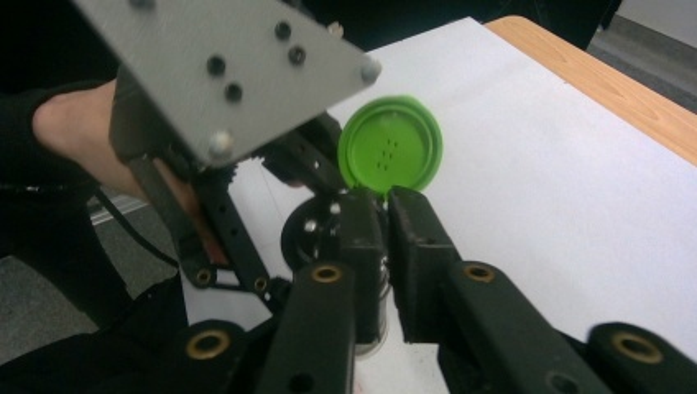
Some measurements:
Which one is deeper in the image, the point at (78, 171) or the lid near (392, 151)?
the point at (78, 171)
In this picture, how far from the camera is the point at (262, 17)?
10.4 cm
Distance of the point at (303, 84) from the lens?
11.2 cm
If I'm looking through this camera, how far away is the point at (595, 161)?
36.6 cm
